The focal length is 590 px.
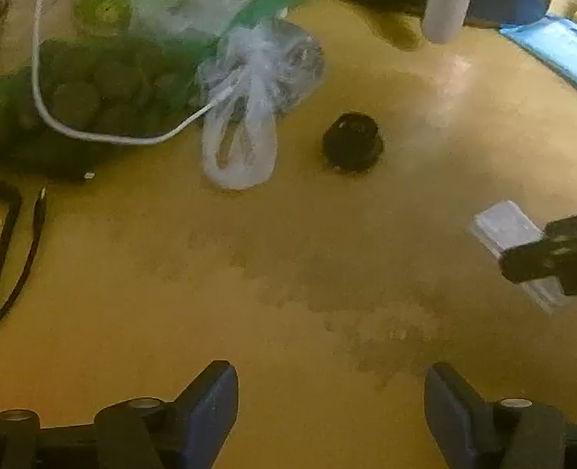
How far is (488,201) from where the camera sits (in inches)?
15.05

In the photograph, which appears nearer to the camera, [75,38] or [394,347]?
[394,347]

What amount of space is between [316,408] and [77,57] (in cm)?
26.0

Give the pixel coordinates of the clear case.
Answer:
[511, 229]

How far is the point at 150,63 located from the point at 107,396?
0.22 metres

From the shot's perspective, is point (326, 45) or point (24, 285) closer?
point (24, 285)

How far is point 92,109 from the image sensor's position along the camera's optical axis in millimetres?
342

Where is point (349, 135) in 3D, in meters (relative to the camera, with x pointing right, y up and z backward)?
(0.039, 0.064, -0.376)

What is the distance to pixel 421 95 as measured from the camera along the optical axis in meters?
0.44

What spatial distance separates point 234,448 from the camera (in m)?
0.27

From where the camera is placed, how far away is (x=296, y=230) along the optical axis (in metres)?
0.35

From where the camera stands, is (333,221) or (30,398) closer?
(30,398)

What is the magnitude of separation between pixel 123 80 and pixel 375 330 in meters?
0.22

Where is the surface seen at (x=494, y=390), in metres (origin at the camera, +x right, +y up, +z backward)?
(0.112, -0.086, -0.299)

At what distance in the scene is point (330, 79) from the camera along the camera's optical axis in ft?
1.44

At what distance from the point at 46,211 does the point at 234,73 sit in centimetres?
15.8

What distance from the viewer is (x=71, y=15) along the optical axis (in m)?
0.46

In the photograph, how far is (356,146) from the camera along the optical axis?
1.233 feet
